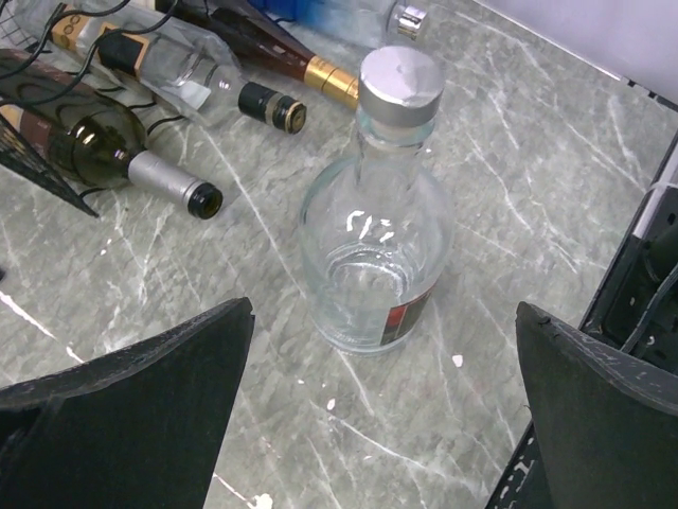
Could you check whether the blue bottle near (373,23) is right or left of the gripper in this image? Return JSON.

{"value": "left"}

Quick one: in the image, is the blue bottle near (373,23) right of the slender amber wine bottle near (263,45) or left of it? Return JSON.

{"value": "right"}

